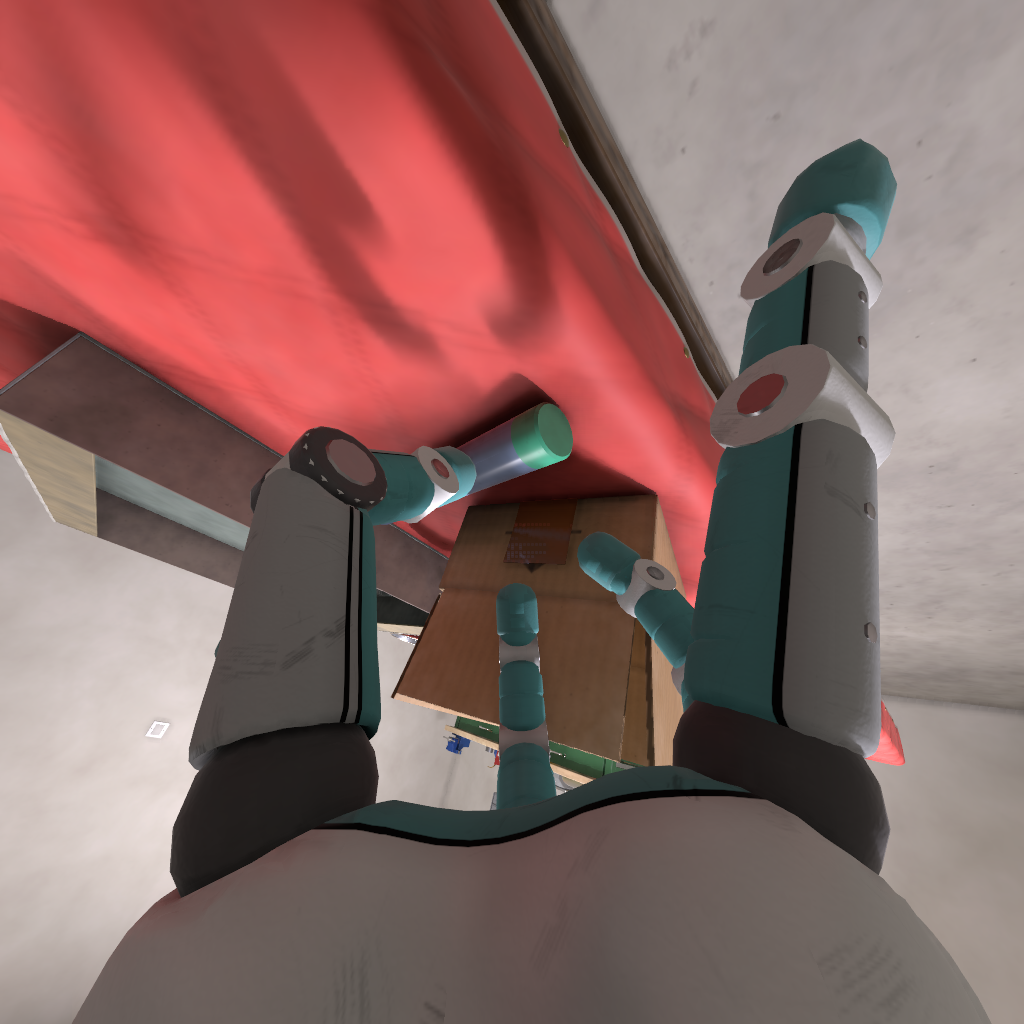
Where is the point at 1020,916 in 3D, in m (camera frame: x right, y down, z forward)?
(1.927, 1.533, 1.377)

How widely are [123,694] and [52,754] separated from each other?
1.135 feet

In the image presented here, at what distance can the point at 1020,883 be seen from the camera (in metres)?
1.409

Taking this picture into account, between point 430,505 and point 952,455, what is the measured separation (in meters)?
0.994

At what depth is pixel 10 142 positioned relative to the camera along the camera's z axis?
15.1 centimetres

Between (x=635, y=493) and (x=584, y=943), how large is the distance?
24.0 centimetres

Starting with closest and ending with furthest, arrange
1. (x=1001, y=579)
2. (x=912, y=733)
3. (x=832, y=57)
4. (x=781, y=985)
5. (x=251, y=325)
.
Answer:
(x=781, y=985)
(x=251, y=325)
(x=832, y=57)
(x=1001, y=579)
(x=912, y=733)

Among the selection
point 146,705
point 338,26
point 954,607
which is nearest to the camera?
point 338,26

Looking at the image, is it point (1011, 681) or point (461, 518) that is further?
point (1011, 681)

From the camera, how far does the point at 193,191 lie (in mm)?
150

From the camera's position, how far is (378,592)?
71.5 cm

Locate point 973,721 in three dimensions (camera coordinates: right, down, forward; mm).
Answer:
(2123, 964, 1672)

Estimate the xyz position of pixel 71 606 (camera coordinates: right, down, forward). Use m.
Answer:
(-2.585, 0.555, 2.133)

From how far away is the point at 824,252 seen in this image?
0.199 feet

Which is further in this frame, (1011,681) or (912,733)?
(912,733)

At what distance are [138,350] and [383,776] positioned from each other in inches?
151.32

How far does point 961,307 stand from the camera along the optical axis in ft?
1.560

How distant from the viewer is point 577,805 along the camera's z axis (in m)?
0.034

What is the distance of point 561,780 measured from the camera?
239.4 cm

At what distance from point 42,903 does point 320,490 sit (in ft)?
11.908

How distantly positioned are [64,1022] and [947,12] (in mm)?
4324

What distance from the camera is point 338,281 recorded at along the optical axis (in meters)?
0.168

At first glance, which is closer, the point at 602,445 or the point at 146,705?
the point at 602,445
